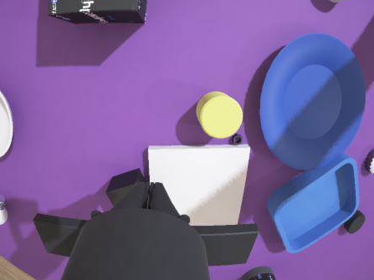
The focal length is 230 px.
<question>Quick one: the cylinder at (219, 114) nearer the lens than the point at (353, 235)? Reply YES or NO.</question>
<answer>YES.</answer>
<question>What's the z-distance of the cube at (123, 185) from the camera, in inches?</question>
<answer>8.0 in.</answer>
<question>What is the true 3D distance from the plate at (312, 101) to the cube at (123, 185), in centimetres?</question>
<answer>21.3 cm.</answer>
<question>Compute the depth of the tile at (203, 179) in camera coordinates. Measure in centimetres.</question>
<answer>23.0 cm.</answer>
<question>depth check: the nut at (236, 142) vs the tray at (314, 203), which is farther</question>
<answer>The tray.</answer>
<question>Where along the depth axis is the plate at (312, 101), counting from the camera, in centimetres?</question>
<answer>21.5 cm.</answer>
